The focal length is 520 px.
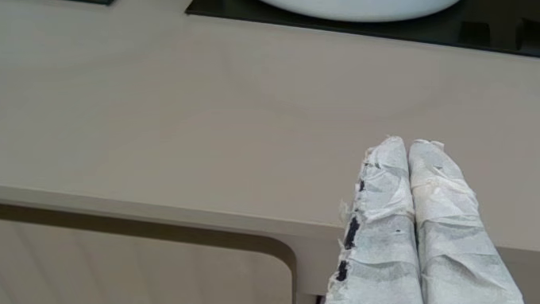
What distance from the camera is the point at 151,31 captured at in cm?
51.6

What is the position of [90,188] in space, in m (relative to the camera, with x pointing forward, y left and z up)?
(0.354, 0.113, -0.024)

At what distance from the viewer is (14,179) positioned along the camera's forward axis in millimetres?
364

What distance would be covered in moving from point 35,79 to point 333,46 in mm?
255

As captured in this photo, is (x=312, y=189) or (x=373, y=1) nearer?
(x=312, y=189)

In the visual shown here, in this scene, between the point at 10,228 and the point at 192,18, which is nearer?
the point at 10,228

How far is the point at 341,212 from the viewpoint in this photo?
329mm

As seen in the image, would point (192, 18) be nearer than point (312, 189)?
No

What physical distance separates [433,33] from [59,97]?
0.351 m

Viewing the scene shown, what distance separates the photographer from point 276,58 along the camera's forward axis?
0.479 meters

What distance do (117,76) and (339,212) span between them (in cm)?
23.6

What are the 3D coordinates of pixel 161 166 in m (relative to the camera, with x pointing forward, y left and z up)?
(0.369, 0.072, -0.010)

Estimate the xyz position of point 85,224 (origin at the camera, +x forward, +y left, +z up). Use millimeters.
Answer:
(370, 122, -49)

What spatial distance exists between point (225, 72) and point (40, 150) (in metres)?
0.157

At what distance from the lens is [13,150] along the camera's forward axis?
38.7 centimetres

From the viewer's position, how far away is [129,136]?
397 millimetres

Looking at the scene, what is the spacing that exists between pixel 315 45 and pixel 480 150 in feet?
0.645

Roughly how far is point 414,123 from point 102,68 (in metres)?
0.268

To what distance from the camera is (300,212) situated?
1.086 ft

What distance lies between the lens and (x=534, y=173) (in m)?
0.353

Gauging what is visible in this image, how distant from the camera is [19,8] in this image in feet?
1.806
